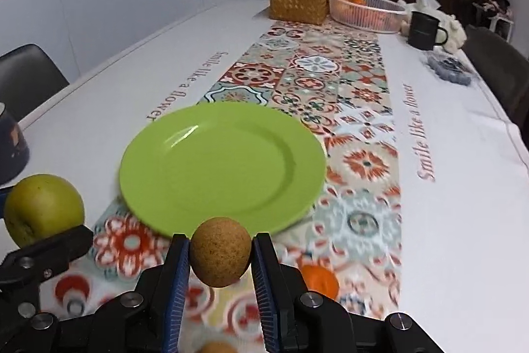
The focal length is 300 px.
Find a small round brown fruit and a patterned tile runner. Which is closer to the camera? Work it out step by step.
Small round brown fruit: pixel (220, 249), depth ≈ 10.8 cm
Patterned tile runner: pixel (323, 74), depth ≈ 51.0 cm
Depths: 10.8 < 51.0
Closer to the camera: small round brown fruit
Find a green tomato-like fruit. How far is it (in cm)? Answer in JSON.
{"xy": [42, 205], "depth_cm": 13.4}
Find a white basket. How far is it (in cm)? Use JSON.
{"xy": [364, 12], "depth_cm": 70.7}
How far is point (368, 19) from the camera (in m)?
0.72
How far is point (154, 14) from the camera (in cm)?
144.6
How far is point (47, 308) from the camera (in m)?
0.21
